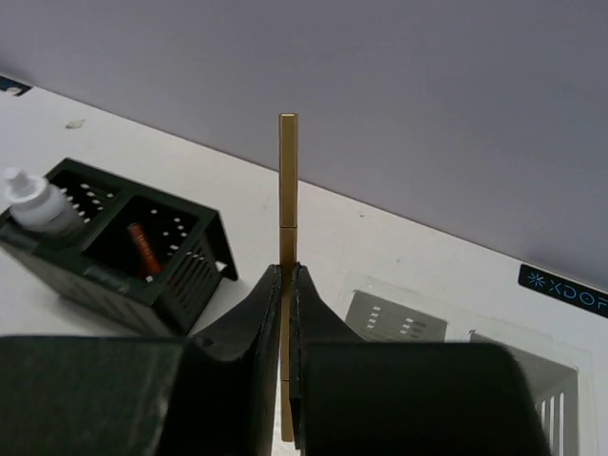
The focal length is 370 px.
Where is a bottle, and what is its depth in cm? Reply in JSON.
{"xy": [41, 208], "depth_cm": 32.5}
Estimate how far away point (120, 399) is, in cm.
3.0
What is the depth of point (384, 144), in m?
0.437
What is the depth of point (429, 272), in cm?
45.8
